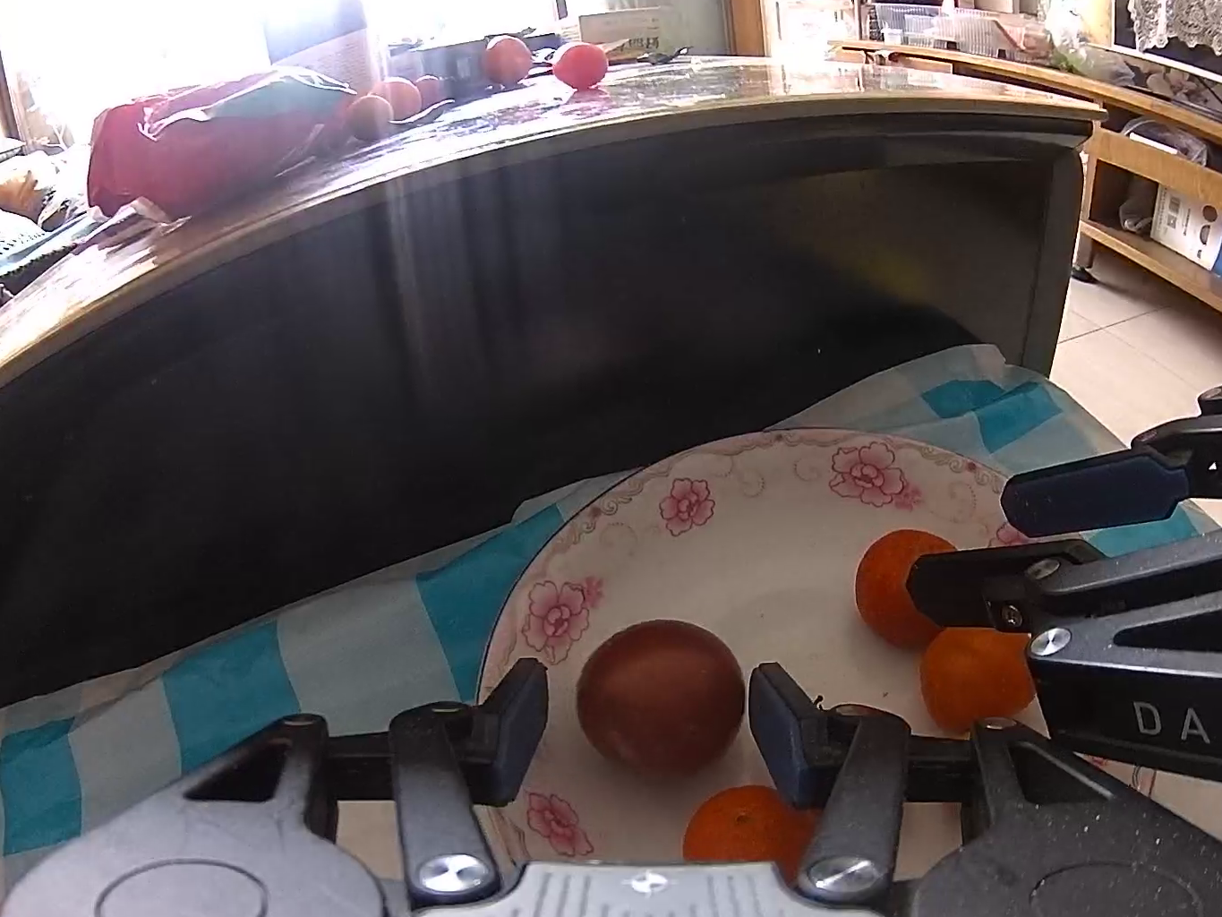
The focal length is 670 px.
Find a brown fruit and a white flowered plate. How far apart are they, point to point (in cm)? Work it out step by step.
Brown fruit: pixel (663, 689), depth ≈ 13.4 cm
White flowered plate: pixel (742, 539), depth ≈ 21.2 cm
Offset in the image plane ≈ 3.9 cm
Depth offset = 21.2 − 13.4 = 7.8 cm
Distance = √(offset in the image plane² + depth offset²) = √(3.9² + 7.8²) = 8.7 cm
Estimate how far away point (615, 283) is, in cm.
19.5
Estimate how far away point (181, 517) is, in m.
0.18
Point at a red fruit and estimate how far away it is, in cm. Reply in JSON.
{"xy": [578, 62], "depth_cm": 27.0}
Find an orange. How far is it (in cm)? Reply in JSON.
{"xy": [882, 600], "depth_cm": 17.4}
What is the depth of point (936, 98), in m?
0.18
